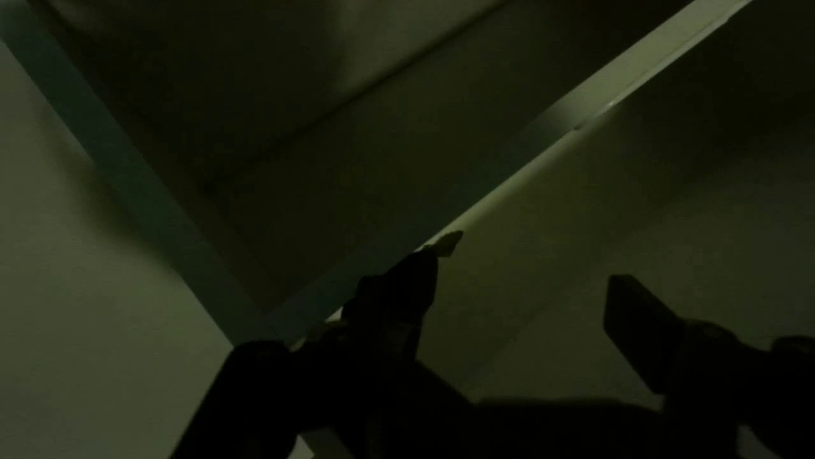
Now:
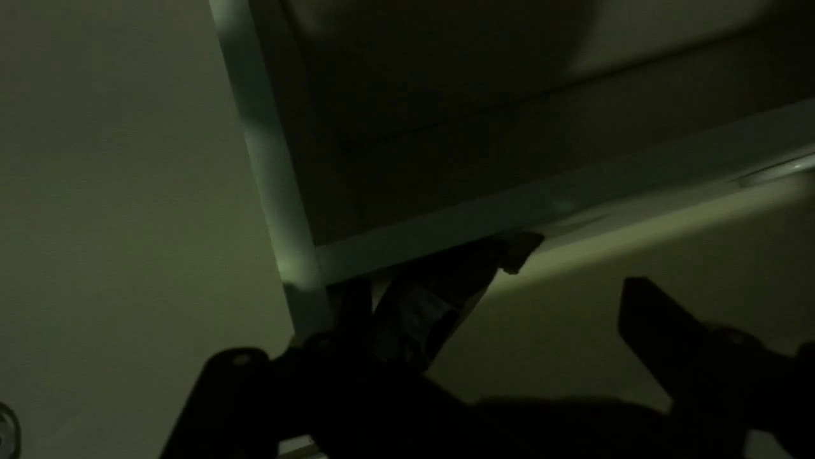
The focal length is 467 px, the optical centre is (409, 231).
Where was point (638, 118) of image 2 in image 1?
[473, 83]
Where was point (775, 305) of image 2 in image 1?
[622, 205]
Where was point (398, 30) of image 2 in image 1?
[237, 64]
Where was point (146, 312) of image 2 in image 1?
[44, 437]
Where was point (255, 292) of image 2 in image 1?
[166, 367]
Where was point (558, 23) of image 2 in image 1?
[382, 19]
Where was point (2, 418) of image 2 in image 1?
out of view
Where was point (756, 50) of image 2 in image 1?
[545, 0]
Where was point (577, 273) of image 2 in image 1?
[468, 235]
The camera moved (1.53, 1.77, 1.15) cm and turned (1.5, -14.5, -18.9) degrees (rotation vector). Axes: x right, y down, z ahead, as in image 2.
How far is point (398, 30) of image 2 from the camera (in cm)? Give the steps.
In image 1: (237, 64)
Lens distortion: small
With the camera's turn undone = (237, 64) rotated by (-1.5, 14.5, 18.9) degrees = (418, 59)
Disparity in y = 59 − 30 = 29 px
Pixels from centre = 59 − 231 = -172 px
Depth = (focal length × move down − pixels from centre × move ahead) / disparity = (467 × 1.77 − (-172) × 1.15) / 29 = (826.59 − (-197.8)) / 29 = 1024.39 / 29 = 35.3 cm
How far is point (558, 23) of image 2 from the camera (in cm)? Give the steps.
In image 1: (382, 19)
Lens distortion: small
With the camera's turn undone = (382, 19) rotated by (-1.5, 14.5, 18.9) degrees = (570, 48)
Disparity in y = 48 − 23 = 25 px
Pixels from centre = 48 − 231 = -183 px
Depth = (focal length × move down − pixels from centre × move ahead) / disparity = (467 × 1.77 − (-183) × 1.15) / 25 = (826.59 − (-210.45)) / 25 = 1037.04 / 25 = 41.5 cm
